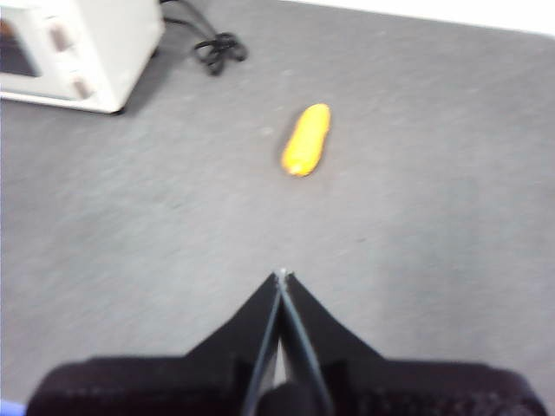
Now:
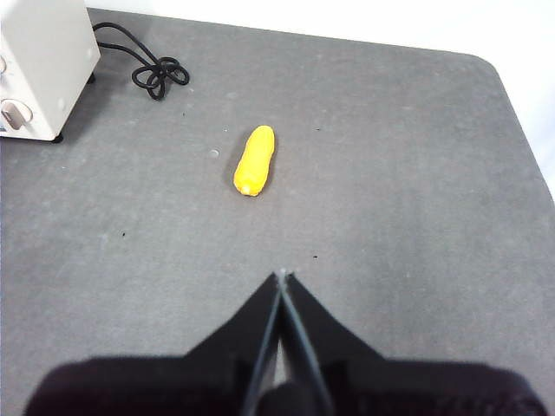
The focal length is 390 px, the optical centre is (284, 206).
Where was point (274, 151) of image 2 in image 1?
[328, 130]
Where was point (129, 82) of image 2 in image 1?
[189, 57]
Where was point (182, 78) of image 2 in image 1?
[240, 54]
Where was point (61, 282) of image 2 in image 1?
[118, 246]
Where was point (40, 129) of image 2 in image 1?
[106, 100]
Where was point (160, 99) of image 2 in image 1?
[218, 74]
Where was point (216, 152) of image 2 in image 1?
[268, 130]
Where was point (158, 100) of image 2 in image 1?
[215, 76]
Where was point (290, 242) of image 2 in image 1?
[337, 224]
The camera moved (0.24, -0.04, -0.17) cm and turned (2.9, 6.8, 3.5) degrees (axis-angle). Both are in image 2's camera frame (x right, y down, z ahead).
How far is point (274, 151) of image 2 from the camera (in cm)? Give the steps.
Match in image 1: (328, 130)
Lens distortion: small
Without the rotation = (328, 130) rotated by (-2.9, -6.8, -3.5) degrees = (277, 150)
Parallax in x = 277 − 274 = 3 px, too small to triangulate
Depth by eye ≈ 61.2 cm
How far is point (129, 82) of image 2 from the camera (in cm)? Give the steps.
Match in image 1: (189, 57)
Lens distortion: small
Without the rotation = (189, 57) rotated by (-2.9, -6.8, -3.5) degrees = (132, 82)
Parallax in x = 132 − 129 = 3 px, too small to triangulate
Depth by eye ≈ 66.7 cm
